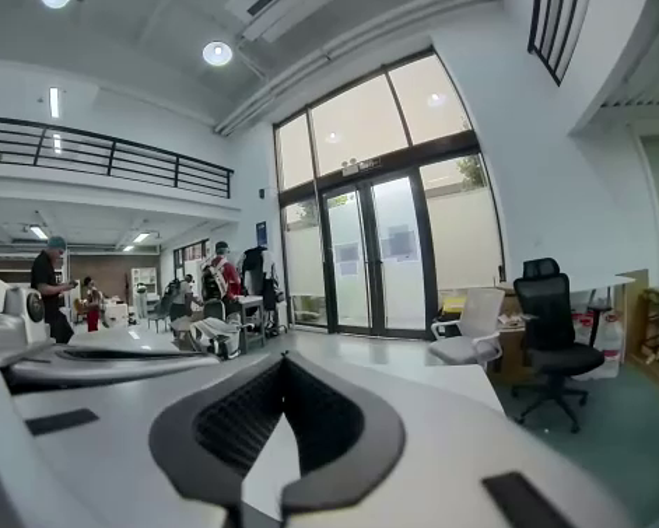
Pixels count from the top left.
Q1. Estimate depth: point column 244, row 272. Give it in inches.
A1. 142.9 inches

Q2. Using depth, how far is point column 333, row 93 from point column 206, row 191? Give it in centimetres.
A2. 327.2 centimetres

